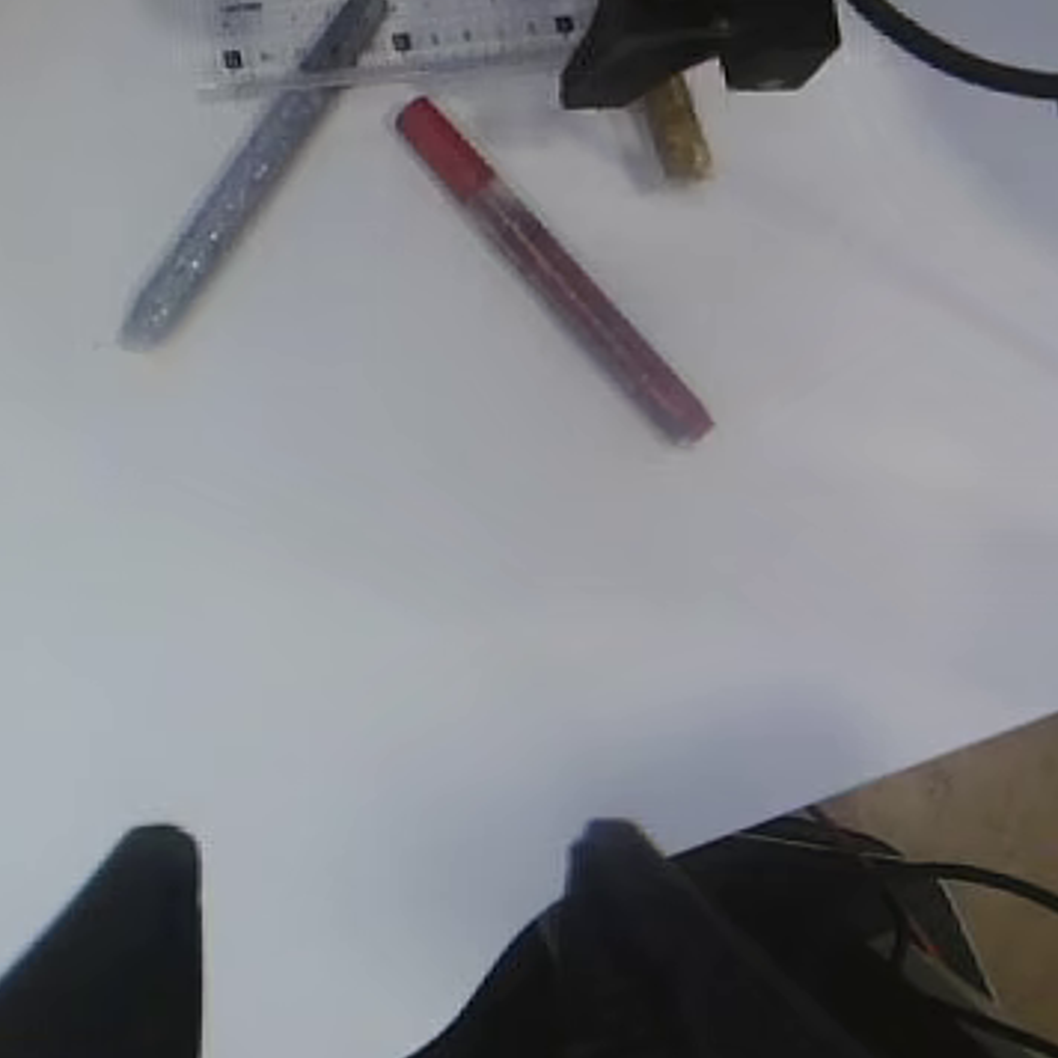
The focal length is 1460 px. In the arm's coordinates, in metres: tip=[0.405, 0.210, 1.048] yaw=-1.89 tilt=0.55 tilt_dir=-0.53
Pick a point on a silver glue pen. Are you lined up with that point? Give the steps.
Silver glue pen: pixel (292, 114)
Going straight down, the gripper lands at: (238, 831)
Error right in the image ≈ 0.012 m
Error up in the image ≈ 0.204 m
Image right, in the arm's axes = (cos(yaw), sin(yaw)) = (cos(-1.89), sin(-1.89)) = (-0.314, -0.949)
Image up, in the arm's axes = (-sin(yaw), cos(yaw)) = (0.949, -0.314)
Move = error right × image right + error up × image up = 0.012 × (-0.314, -0.949) + 0.204 × (0.949, -0.314) = (0.190, -0.075) m
Target = tip + move = (0.405, 0.210) + (0.190, -0.075) = (0.595, 0.135) m
Distance to move = √(0.190² + (-0.075)²) = 0.204 m
Lined up (within 0.02 m)? 0.204 ≥ 0.02, so no
